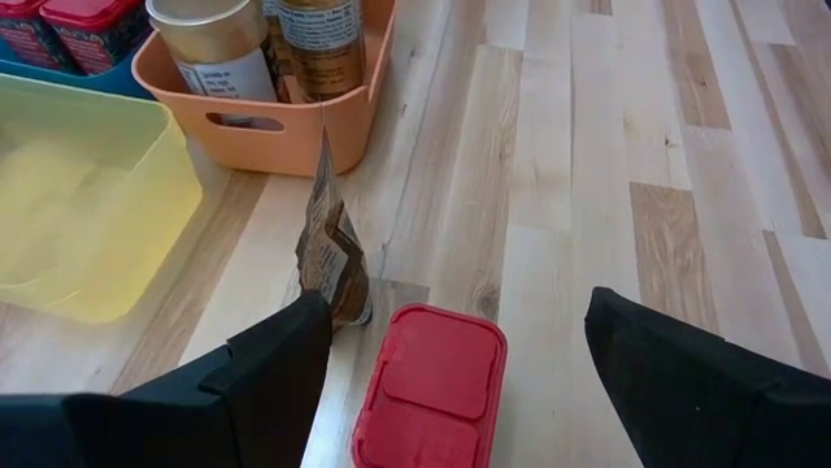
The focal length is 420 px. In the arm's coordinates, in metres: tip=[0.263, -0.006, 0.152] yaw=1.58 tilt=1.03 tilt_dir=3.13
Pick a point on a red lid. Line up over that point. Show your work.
Red lid: pixel (429, 403)
Spot straight below the gripper: (441, 388)
Error right in the picture ~ -0.005 m
Error up in the picture ~ -0.005 m
Picture right, in the arm's axes = (cos(yaw), sin(yaw)) = (cos(1.58), sin(1.58)) = (-0.009, 1.000)
Picture up, in the arm's axes = (-sin(yaw), cos(yaw)) = (-1.000, -0.009)
Move = error right * picture right + error up * picture up = -0.005 * (-0.009, 1.000) + (-0.005) * (-1.000, -0.009) = (0.005, -0.005) m
Goal = tip + move = (0.263, -0.006) + (0.005, -0.005) = (0.268, -0.011) m
Distance to move = sqrt(0.005**2 + (-0.005)**2) = 0.007 m
Lined up already (within 0.02 m)? 0.007 < 0.02, so yes
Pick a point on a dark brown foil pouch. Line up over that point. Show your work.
Dark brown foil pouch: pixel (330, 254)
Spot straight below the gripper: (441, 388)
Error right in the picture ~ -0.052 m
Error up in the picture ~ 0.071 m
Picture right, in the arm's axes = (cos(yaw), sin(yaw)) = (cos(1.58), sin(1.58)) = (-0.009, 1.000)
Picture up, in the arm's axes = (-sin(yaw), cos(yaw)) = (-1.000, -0.009)
Move = error right * picture right + error up * picture up = -0.052 * (-0.009, 1.000) + 0.071 * (-1.000, -0.009) = (-0.071, -0.053) m
Goal = tip + move = (0.263, -0.006) + (-0.071, -0.053) = (0.192, -0.059) m
Distance to move = sqrt((-0.071)**2 + (-0.053)**2) = 0.089 m
Lined up already (within 0.02 m)? 0.089 >= 0.02, so no
